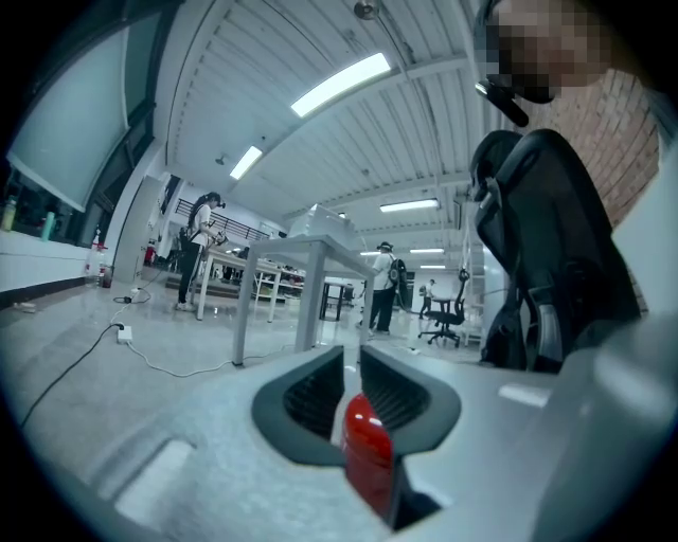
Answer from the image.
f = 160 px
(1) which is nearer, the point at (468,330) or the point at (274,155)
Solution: point at (468,330)
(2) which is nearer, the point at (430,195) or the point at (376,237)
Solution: point at (430,195)
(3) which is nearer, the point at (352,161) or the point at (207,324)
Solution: point at (207,324)
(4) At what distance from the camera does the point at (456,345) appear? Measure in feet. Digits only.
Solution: 6
